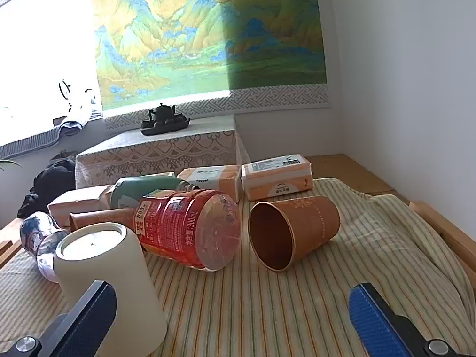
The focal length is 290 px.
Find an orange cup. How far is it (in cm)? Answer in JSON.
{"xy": [296, 220], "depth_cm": 26.9}
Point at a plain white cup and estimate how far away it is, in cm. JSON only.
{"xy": [100, 252], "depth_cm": 17.7}
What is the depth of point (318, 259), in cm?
30.5
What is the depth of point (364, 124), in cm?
144.9
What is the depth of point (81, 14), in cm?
180.5
